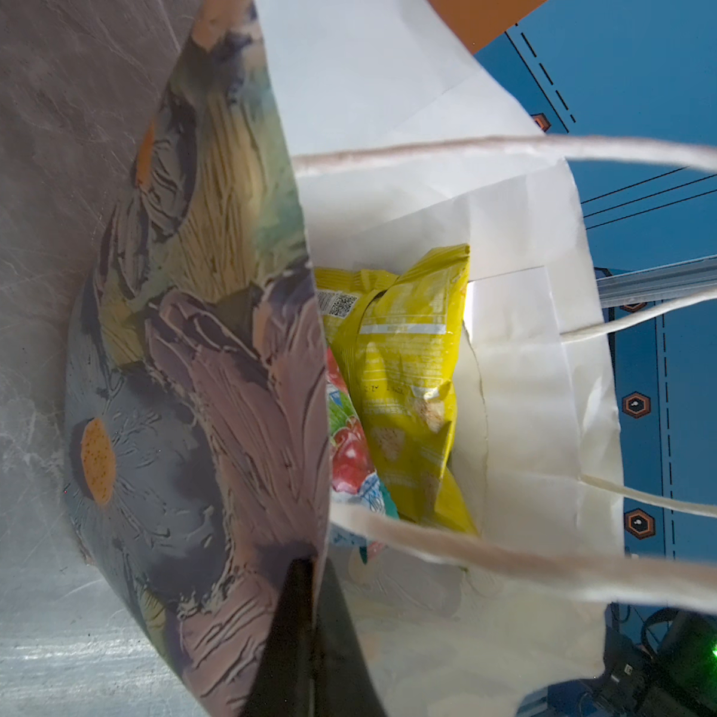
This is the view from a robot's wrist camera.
**Is the yellow packet at x=405, y=372 less than 8.2 inches from where the fingers end? (yes/no)**
Yes.

